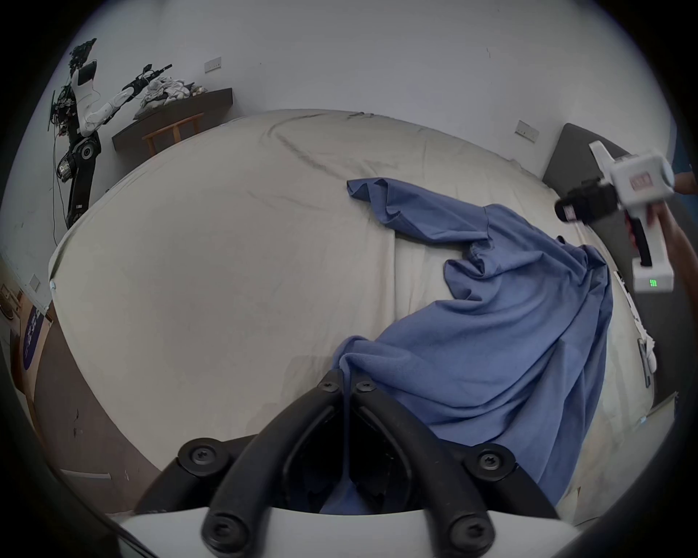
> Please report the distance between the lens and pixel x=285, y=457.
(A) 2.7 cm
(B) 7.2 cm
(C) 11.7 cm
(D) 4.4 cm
D
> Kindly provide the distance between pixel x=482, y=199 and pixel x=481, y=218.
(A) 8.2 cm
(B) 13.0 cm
B
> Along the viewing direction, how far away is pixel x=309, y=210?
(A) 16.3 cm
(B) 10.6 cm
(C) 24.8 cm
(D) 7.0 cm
C
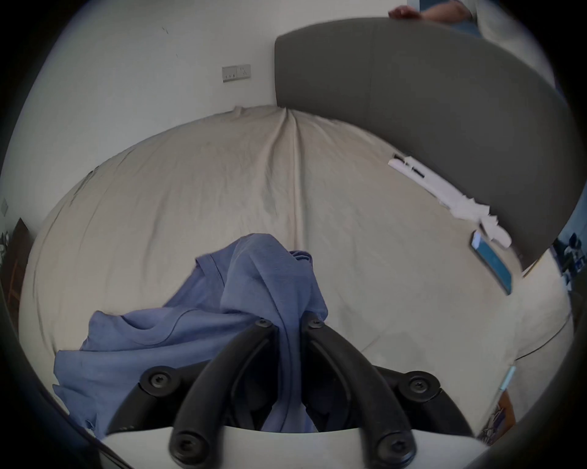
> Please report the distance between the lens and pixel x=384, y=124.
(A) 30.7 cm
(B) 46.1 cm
B
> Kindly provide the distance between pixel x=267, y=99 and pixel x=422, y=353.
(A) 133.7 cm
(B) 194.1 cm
A
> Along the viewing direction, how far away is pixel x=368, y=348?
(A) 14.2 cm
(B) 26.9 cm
A
